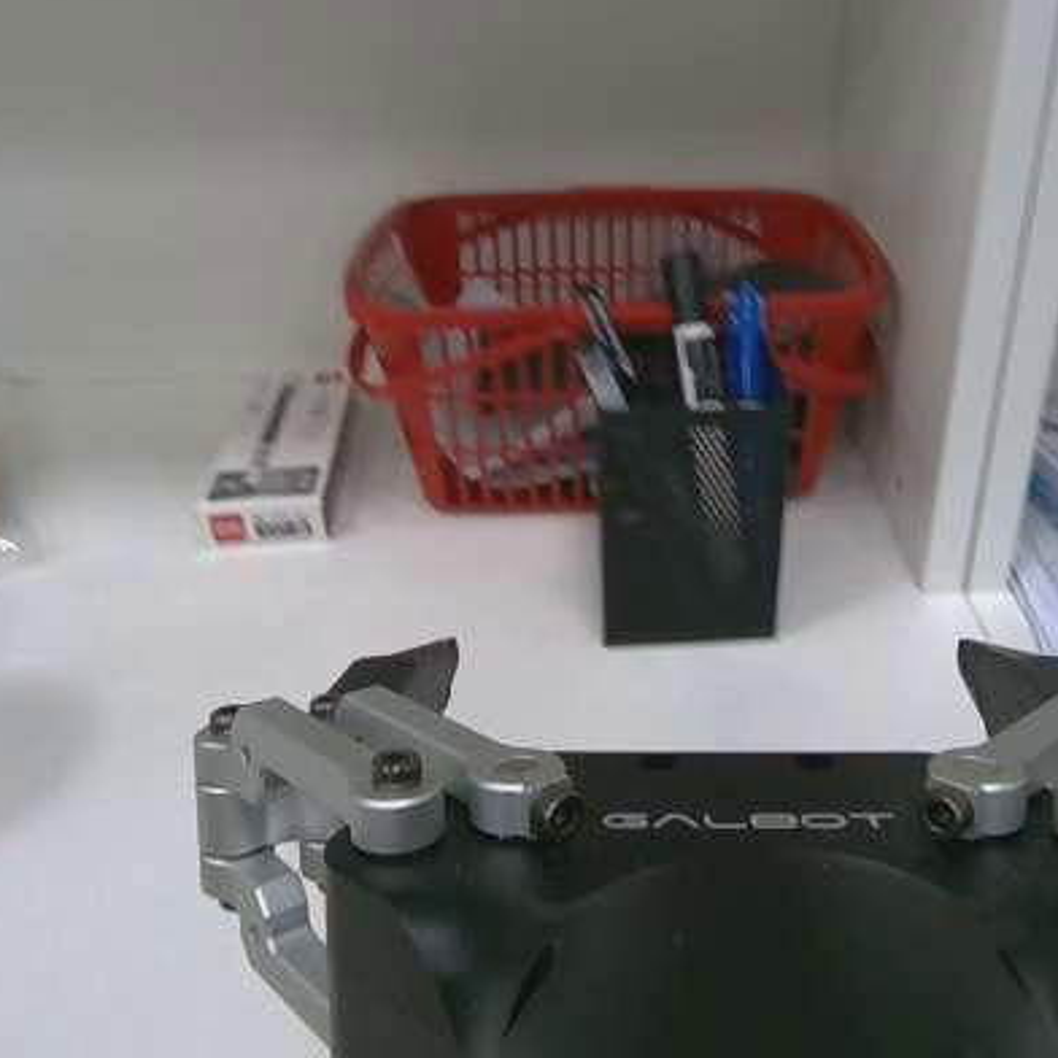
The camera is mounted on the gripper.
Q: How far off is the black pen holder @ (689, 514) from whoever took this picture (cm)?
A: It's 40.3 centimetres away.
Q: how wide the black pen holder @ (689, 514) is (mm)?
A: 70 millimetres
